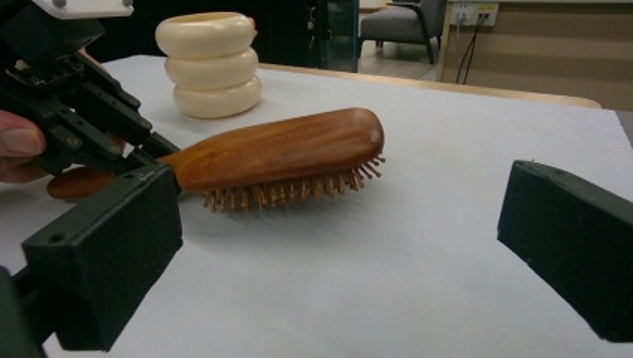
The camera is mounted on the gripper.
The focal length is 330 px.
[request] Camera-to-surface at x=385, y=129 range? Roughly is fine. Don't use digits.
[reply] Thirteen inches
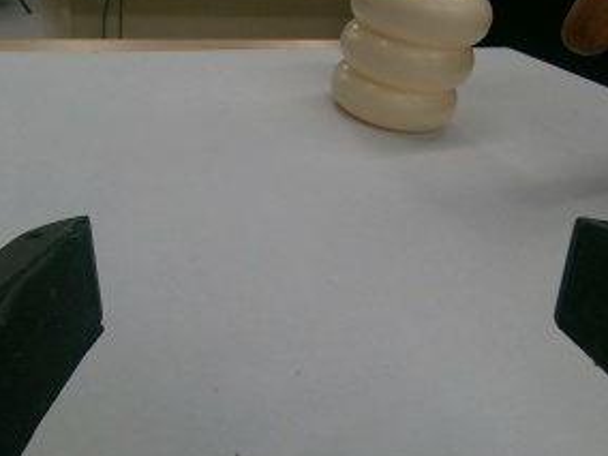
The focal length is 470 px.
[request] Camera-to-surface at x=123, y=320 range? Roughly is fine. Don't use digits.
[reply] Seven inches
